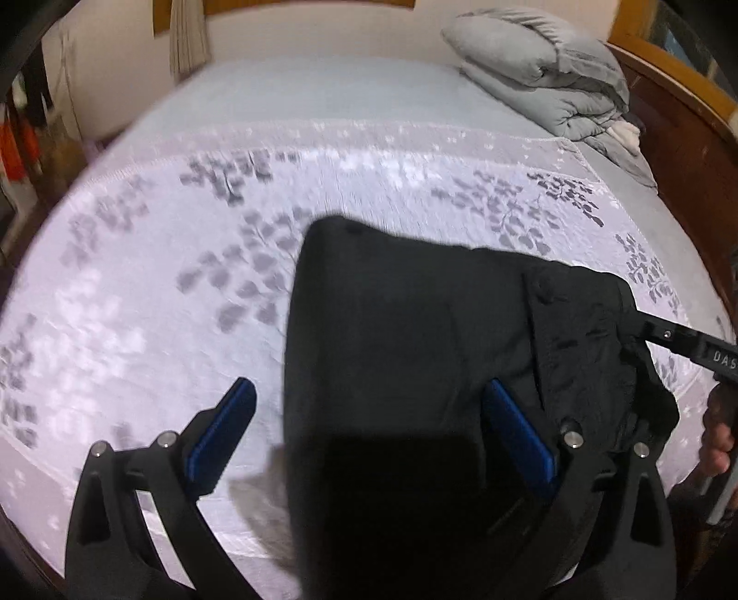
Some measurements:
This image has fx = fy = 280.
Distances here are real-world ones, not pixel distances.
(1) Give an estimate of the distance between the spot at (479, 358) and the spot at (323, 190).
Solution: I'd say 29.1 centimetres.
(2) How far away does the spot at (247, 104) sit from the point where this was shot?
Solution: It's about 53.3 centimetres away.
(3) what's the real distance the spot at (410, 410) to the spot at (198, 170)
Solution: Just about 44.0 centimetres.
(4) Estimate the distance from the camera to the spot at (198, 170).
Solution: Roughly 34.0 centimetres.
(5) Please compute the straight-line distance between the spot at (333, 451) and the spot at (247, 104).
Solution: roughly 76.6 centimetres
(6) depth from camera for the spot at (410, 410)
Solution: Estimated at 11.4 centimetres.
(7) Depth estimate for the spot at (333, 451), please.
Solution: The depth is 10.4 centimetres.
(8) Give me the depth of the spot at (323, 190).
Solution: 33.5 centimetres.
